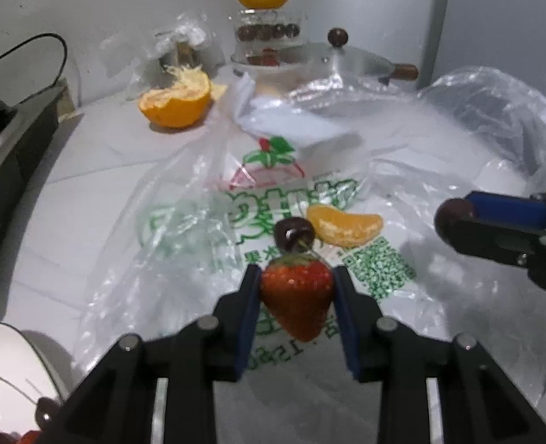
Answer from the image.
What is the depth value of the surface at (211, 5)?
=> 15.4 inches
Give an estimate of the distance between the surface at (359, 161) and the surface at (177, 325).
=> 7.1 inches
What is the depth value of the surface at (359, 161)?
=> 8.1 inches
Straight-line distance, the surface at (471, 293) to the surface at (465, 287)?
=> 0.3 inches
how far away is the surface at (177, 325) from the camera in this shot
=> 5.9 inches
